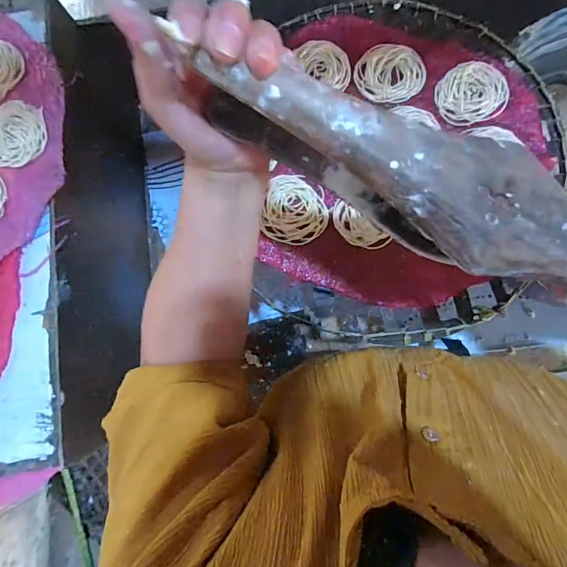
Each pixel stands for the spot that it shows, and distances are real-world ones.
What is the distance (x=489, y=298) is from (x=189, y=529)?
12.79 inches

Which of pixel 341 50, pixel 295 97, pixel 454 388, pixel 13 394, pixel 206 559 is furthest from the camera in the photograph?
pixel 341 50

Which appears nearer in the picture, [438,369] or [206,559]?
[206,559]

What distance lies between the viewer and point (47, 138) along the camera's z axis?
1.318ft

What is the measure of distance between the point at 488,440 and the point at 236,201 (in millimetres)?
228

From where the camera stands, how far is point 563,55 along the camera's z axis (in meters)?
0.509

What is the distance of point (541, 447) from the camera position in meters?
0.242

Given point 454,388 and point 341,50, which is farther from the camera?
point 341,50

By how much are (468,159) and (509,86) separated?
0.309 meters

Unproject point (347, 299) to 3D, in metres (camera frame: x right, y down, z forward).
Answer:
(0.067, 0.015, 0.395)

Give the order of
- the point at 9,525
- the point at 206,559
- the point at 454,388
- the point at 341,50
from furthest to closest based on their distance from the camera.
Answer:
the point at 9,525, the point at 341,50, the point at 454,388, the point at 206,559

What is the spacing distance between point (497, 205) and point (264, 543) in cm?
20.4

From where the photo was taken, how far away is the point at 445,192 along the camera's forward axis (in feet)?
0.596

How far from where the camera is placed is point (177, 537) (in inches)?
7.87

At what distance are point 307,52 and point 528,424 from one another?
417 mm

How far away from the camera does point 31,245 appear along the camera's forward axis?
1.289ft

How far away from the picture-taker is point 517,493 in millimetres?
217

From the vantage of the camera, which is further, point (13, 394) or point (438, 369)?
point (13, 394)

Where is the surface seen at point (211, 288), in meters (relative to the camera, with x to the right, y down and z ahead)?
(-0.051, 0.003, 0.279)

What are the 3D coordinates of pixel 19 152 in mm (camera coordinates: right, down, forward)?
(-273, -137, 396)

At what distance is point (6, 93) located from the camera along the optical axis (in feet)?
1.338

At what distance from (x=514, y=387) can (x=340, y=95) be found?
0.257m

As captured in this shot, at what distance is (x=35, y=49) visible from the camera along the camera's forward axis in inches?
16.27
